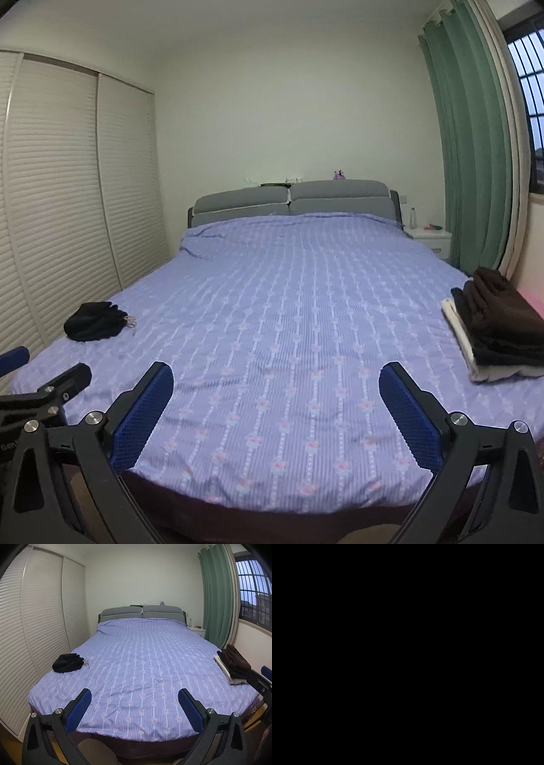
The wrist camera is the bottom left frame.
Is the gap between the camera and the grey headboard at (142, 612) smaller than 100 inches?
yes
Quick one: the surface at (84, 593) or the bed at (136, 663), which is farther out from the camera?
surface at (84, 593)
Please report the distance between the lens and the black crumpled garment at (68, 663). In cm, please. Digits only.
67
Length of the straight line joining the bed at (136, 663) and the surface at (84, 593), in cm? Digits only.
257
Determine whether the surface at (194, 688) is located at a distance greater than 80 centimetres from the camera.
no
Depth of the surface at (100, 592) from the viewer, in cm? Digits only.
211
